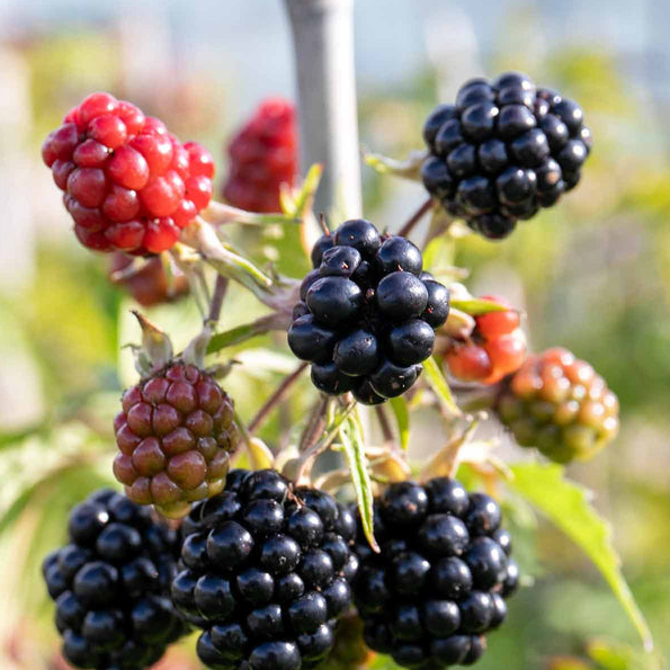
Question: Which one is closer up, the surface at (65, 444) or the plant stem seen at (275, 399)?
Answer: The plant stem seen at (275, 399)

Question: Depth estimate for the surface at (478, 449), please.
Answer: 18.5 cm

Question: depth of the green leaf seen at (579, 528)
Answer: 18.7 cm

Question: How far does the camera sit from the surface at (480, 524)?
Answer: 17.8 cm

Question: Any idea how far the surface at (480, 524) is from the green leaf seen at (579, 528)?
Answer: 1.7 cm

